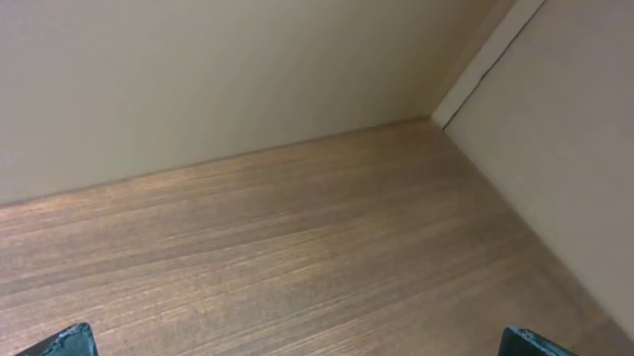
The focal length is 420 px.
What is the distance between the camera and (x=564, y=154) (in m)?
0.585

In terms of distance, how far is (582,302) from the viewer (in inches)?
21.79

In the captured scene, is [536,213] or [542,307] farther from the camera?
[536,213]

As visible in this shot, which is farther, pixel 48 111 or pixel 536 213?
pixel 536 213

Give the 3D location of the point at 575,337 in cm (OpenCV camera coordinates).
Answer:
(31.8, 19.6, 51.1)

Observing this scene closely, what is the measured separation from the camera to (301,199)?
53.6 cm

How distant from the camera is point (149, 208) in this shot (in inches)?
18.31

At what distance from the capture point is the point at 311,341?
1.369 ft

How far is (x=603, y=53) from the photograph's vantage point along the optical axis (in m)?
0.531

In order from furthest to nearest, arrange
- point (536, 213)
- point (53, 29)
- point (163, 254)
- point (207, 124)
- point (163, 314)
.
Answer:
point (536, 213)
point (207, 124)
point (163, 254)
point (163, 314)
point (53, 29)

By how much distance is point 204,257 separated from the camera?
44.5 centimetres

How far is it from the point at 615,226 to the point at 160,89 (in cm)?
57.8

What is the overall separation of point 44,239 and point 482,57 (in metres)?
0.630

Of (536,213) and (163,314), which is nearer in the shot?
(163,314)

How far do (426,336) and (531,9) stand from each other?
1.506 ft

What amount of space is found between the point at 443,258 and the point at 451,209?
0.092 m

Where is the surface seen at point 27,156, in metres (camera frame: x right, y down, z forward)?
(-0.269, -0.020, 0.382)

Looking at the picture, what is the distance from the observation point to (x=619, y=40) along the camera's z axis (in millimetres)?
516

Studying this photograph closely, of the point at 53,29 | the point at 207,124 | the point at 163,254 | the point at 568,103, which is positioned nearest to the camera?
the point at 53,29

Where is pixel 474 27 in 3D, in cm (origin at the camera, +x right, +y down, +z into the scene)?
(22.0, -21.0, 59.6)

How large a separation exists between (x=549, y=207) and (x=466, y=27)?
284mm

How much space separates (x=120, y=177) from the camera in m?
0.469

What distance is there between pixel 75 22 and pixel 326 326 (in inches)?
13.87
